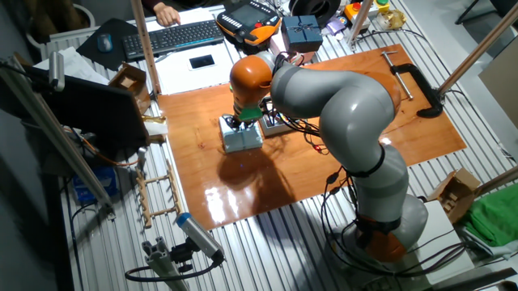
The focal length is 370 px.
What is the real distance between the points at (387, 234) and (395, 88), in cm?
36.5
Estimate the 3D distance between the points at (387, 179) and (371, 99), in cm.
20.7
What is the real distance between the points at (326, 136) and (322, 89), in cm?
15.0
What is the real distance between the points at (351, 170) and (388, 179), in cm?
8.9
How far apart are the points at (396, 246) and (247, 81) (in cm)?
59.3
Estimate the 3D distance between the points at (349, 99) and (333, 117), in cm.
5.2
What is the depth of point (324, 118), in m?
0.801
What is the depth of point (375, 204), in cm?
90.9
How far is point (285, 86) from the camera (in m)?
0.931
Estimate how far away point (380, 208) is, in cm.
90.7
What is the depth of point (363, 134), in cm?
77.8
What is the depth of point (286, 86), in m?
0.924
